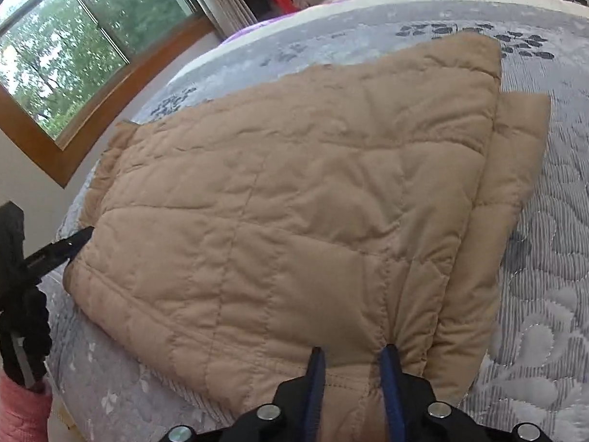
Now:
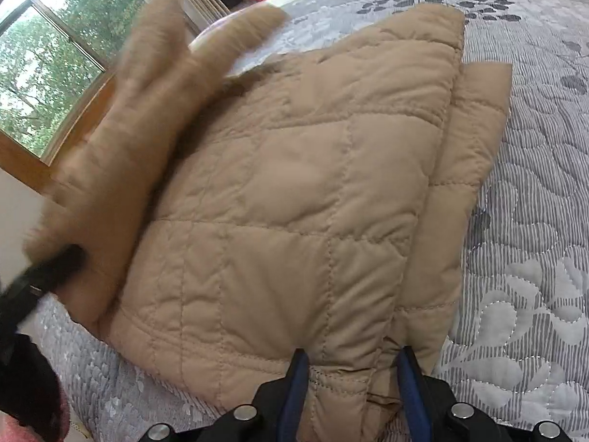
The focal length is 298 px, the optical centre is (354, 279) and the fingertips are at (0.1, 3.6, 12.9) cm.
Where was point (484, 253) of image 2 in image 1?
[526, 278]
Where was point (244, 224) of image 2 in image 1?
[302, 234]
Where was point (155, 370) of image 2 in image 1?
[170, 369]
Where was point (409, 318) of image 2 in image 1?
[446, 332]
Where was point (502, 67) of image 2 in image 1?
[540, 98]
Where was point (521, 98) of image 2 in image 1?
[557, 134]
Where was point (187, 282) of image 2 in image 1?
[230, 281]
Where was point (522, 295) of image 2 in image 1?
[559, 319]
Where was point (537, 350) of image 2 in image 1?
[570, 372]
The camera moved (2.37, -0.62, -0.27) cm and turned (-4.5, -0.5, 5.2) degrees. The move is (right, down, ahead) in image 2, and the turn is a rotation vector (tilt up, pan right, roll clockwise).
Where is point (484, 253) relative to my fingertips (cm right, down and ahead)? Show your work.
Same point in image 1: (526, 278)
Lens distortion: too large to triangulate
Depth by eye ≈ 13.2 cm
Right of the camera ≈ 6.2 cm
Down from the camera ≈ -1.3 cm
Offset = (right, down, depth) − fingertips = (6.2, -1.3, 13.2) − (0.1, 3.6, 12.9) = (6.1, -4.9, 0.3) cm
Between the fingers? no
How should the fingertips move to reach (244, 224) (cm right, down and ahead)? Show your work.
Same point in image 1: (302, 234)
Lens distortion: too large to triangulate
Depth by eye ≈ 12.3 cm
Right of the camera ≈ -4.8 cm
Down from the camera ≈ -2.4 cm
Offset = (right, down, depth) − fingertips = (-4.8, -2.4, 12.3) − (0.1, 3.6, 12.9) = (-4.9, -6.0, -0.6) cm
Between the fingers? no
